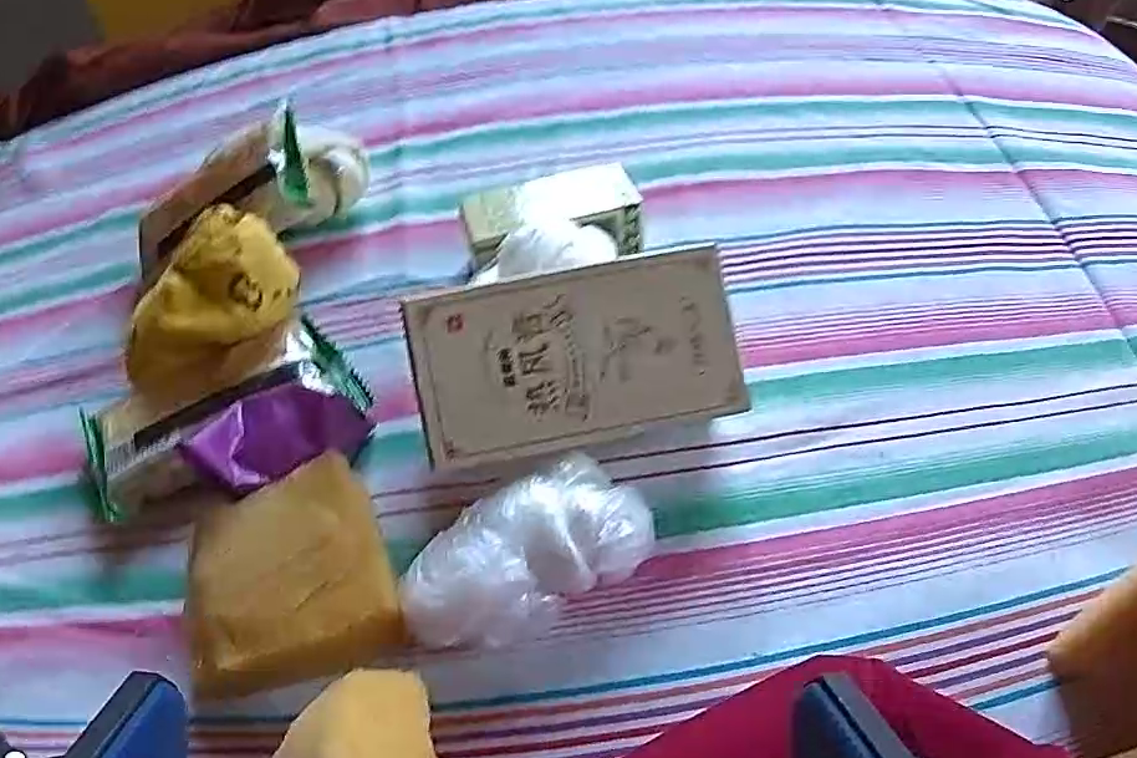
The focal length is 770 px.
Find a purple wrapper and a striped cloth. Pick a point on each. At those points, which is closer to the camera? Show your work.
Purple wrapper: at (253, 442), depth: about 23.3 cm
Striped cloth: at (999, 273), depth: about 27.9 cm
Compare the depths: 23.3 < 27.9
Closer to the camera: purple wrapper
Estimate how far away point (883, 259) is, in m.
0.29
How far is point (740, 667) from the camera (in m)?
0.21
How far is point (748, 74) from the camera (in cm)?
37.2
